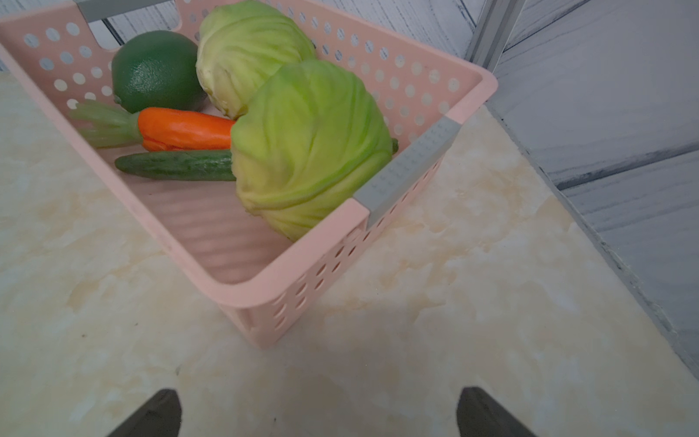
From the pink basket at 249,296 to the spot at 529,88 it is 39.2 cm.
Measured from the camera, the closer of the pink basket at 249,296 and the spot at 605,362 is the pink basket at 249,296.
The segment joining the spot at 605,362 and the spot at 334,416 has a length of 15.8 cm.
